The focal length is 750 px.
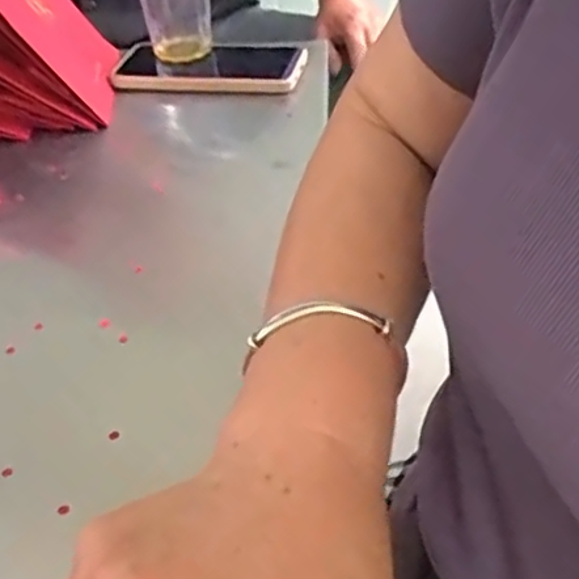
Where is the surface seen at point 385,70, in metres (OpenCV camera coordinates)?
(0.043, -0.097, 0.332)

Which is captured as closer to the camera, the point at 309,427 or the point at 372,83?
the point at 309,427

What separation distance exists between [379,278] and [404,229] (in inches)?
0.94

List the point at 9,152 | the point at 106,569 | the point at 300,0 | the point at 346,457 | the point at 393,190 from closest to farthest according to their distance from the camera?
the point at 106,569
the point at 346,457
the point at 393,190
the point at 9,152
the point at 300,0

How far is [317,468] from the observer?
0.21 meters

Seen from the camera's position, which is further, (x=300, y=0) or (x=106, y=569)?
(x=300, y=0)

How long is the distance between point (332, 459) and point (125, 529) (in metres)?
0.06

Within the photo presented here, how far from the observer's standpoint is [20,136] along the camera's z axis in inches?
24.47

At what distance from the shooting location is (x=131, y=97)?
2.174 feet

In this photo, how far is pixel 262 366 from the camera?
25.8 centimetres

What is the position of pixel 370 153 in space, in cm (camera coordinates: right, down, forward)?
(3.5, -5.9, 32.6)

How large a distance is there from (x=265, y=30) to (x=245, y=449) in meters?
1.06

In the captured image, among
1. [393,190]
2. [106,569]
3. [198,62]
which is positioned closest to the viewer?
[106,569]

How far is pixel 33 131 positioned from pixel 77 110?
0.05m

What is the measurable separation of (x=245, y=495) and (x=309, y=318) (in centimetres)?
7.7

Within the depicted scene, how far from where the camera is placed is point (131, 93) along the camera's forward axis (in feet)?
2.19

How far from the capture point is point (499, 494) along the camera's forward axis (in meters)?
0.24

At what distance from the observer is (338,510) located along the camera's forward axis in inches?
8.11

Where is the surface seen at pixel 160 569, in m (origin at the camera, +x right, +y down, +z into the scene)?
(-0.033, 0.071, 0.188)

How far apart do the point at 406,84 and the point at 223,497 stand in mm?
195

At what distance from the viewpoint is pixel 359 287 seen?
28.6cm

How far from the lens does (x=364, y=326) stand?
0.872 feet

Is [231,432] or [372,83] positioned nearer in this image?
[231,432]
